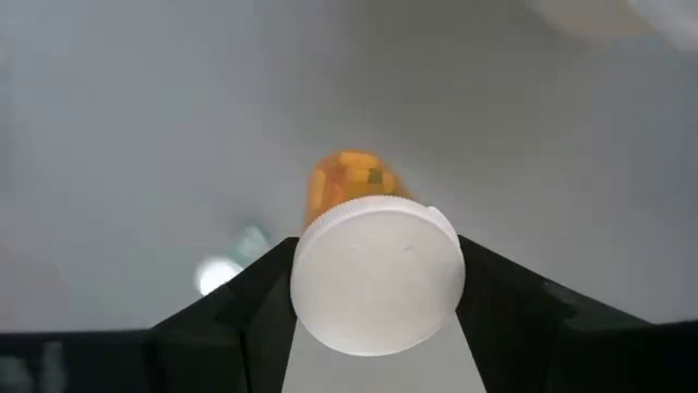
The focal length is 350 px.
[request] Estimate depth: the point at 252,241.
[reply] 26.1 cm.
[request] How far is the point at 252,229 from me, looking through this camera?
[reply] 25.8 cm.
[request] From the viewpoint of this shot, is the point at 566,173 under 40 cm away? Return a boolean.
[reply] True
